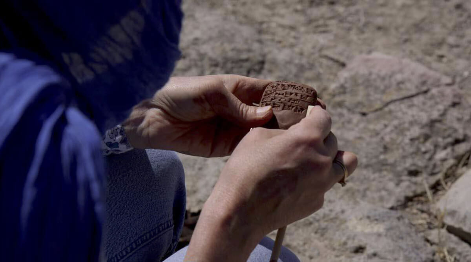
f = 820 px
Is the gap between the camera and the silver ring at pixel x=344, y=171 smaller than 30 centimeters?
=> no
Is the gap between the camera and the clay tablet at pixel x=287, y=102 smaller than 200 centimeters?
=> yes
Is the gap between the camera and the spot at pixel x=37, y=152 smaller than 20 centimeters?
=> no
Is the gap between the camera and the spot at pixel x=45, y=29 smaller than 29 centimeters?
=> no
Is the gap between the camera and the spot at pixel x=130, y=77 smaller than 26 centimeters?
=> no
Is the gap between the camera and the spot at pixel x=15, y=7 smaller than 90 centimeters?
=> yes
